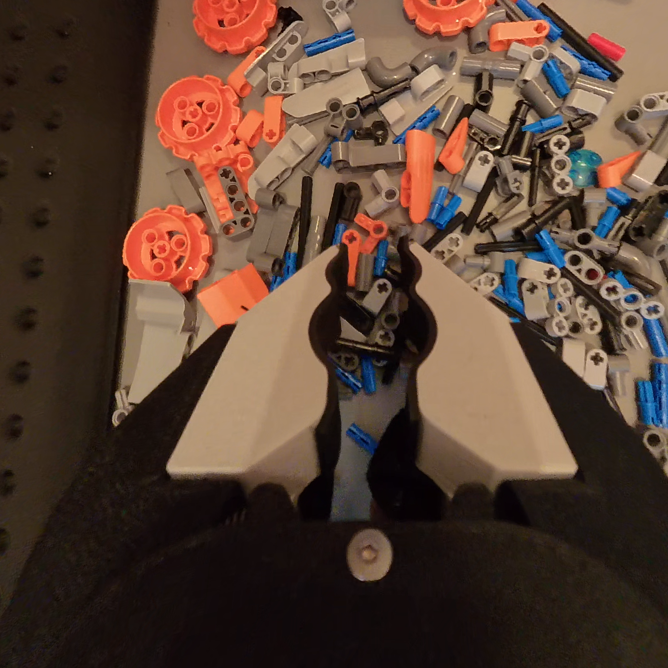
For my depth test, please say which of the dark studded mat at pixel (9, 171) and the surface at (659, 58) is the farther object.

the dark studded mat at pixel (9, 171)

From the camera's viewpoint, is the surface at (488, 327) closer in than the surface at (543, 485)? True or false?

false

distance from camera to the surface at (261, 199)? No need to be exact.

16 centimeters

